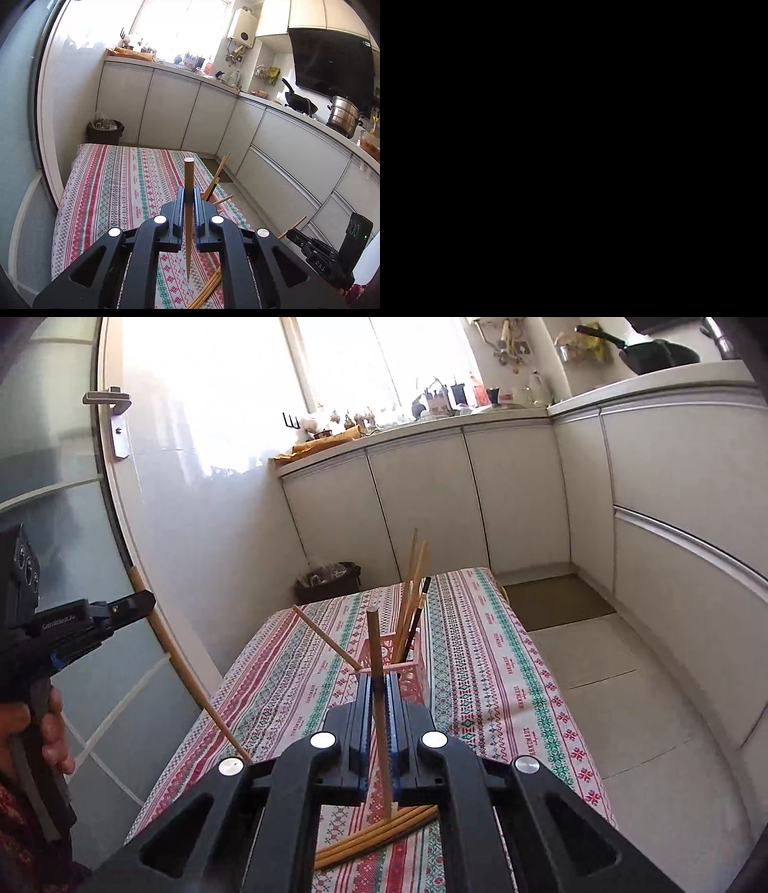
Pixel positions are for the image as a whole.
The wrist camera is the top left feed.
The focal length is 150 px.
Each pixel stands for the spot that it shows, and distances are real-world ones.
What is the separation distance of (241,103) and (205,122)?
37.8cm

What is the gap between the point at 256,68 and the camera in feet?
4.447

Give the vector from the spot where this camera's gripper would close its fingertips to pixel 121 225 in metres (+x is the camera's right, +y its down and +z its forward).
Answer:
(-0.178, 0.145, 0.185)

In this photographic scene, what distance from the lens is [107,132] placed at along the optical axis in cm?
81.7

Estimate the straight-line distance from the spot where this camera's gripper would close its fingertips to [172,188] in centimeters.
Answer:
40.2

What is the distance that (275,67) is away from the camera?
4.391ft

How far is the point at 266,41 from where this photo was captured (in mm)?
1142

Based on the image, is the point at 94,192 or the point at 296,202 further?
the point at 296,202

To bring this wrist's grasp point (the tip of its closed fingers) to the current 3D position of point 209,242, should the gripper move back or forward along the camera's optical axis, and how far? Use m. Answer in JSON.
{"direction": "back", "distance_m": 0.064}

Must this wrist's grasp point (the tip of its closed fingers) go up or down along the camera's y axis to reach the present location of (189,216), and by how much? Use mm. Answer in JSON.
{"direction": "down", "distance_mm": 18}

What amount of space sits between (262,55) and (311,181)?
1522 mm

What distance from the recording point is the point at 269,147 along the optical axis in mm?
921

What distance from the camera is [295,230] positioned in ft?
0.576

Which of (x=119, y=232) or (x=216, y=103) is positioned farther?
(x=216, y=103)

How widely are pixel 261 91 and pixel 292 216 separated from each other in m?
1.420

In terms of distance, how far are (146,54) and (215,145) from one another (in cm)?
110.7

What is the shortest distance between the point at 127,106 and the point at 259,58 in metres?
1.549

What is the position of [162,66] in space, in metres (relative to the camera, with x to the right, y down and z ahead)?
(-0.207, -0.662, 0.935)

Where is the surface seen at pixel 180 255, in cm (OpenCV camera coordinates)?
(-2.4, 24.1, 29.5)

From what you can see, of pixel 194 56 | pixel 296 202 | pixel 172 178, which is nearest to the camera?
pixel 172 178

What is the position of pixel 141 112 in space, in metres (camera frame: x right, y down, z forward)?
(-0.389, -0.343, 1.077)

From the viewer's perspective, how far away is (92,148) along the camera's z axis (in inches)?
21.10

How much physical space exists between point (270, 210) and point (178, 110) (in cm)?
103.5

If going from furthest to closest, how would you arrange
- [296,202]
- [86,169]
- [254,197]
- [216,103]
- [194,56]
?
1. [194,56]
2. [216,103]
3. [254,197]
4. [296,202]
5. [86,169]

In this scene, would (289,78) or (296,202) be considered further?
(289,78)

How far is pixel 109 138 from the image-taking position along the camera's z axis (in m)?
0.847

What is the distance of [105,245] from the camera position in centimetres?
5.3
